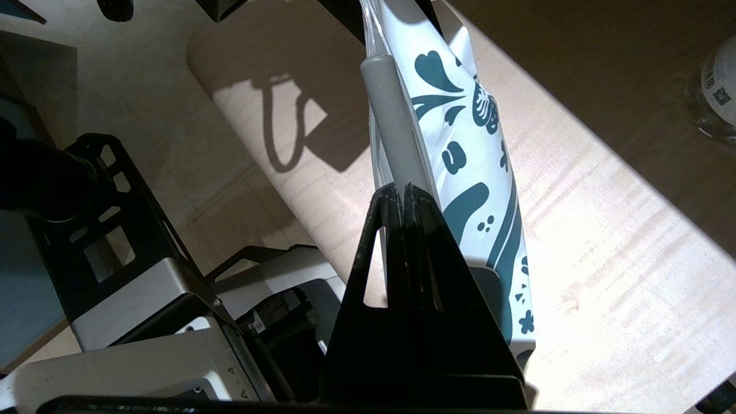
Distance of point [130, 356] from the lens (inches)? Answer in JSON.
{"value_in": 12}
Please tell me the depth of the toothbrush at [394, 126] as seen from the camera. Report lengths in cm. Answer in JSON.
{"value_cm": 12}
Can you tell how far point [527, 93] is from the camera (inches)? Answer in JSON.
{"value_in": 11}
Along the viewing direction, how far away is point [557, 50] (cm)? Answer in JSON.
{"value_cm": 29}
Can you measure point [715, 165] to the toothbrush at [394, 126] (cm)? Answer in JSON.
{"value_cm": 26}
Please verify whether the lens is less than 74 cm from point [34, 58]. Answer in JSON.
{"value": false}
